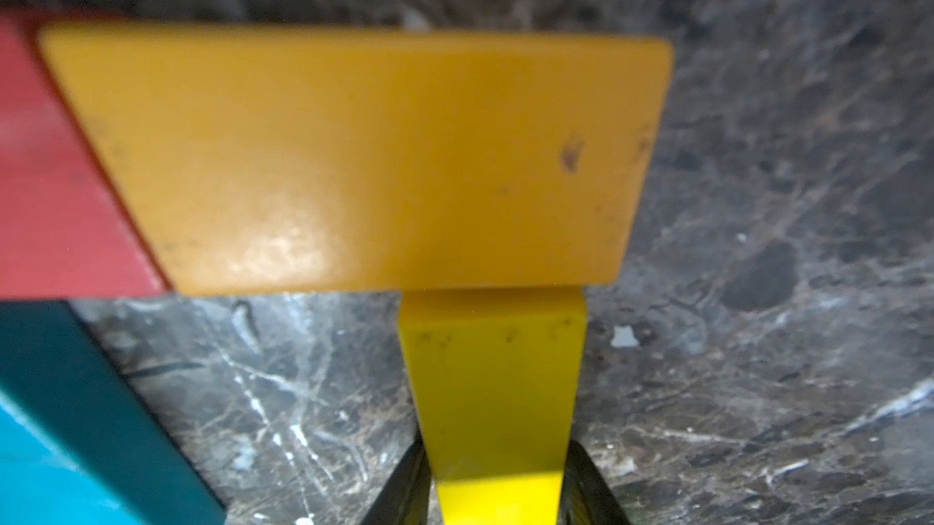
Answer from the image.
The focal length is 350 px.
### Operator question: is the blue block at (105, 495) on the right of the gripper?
No

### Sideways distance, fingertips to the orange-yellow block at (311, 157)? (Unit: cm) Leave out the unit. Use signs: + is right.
-2.1

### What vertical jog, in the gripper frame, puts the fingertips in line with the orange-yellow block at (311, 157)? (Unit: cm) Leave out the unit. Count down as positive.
-8.0

